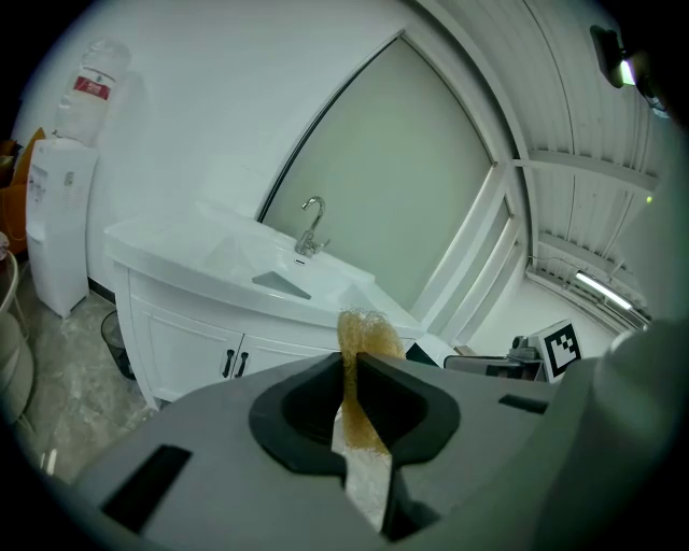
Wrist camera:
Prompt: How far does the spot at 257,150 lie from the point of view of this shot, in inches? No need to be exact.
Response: 21

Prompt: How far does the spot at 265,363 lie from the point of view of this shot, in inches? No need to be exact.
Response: 16

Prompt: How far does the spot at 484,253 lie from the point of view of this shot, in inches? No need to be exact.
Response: 72

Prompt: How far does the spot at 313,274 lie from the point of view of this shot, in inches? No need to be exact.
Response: 30

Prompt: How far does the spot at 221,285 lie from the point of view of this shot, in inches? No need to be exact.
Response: 10

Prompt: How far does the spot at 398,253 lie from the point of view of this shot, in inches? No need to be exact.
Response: 50

